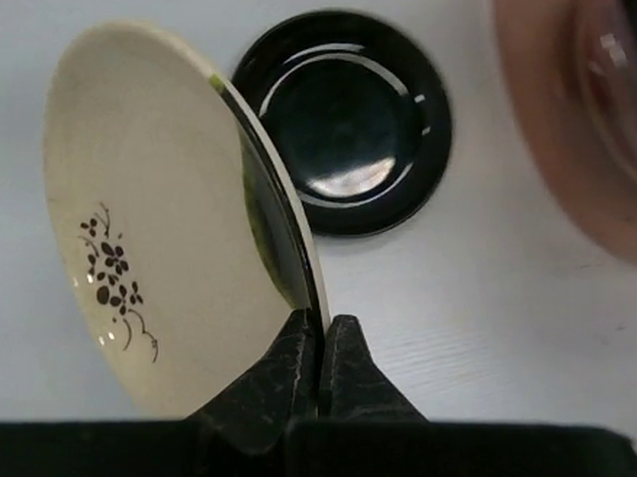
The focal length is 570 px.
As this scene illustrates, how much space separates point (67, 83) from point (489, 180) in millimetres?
293

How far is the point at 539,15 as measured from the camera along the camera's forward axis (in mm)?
410

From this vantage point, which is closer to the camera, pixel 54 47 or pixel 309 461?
pixel 309 461

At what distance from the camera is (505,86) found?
405 millimetres

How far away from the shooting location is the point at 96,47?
169mm

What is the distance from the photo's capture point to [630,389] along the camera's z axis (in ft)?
1.316

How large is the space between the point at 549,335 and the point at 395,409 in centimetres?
35.4

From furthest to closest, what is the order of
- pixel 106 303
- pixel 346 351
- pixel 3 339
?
pixel 3 339 > pixel 106 303 > pixel 346 351

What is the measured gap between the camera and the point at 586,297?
1.318 ft

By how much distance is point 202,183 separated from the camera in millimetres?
178

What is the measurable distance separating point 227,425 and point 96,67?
136 mm

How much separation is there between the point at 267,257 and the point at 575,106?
326mm

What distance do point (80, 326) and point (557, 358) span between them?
32.5cm

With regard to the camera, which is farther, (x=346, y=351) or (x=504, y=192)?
(x=504, y=192)

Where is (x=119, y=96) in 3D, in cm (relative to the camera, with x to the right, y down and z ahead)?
(-6.1, -4.4, 18.0)

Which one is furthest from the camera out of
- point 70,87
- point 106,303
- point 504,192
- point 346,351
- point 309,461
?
point 504,192

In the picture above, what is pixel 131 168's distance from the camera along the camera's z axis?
0.641 ft

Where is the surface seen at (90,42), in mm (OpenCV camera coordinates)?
(-65, -56, 168)

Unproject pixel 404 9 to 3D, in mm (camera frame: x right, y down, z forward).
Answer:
(60, -159, 400)

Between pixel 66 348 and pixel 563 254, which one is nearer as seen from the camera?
pixel 66 348

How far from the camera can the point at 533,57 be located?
0.407 m

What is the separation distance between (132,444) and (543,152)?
41.6cm

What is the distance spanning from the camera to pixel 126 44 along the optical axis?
6.38 inches
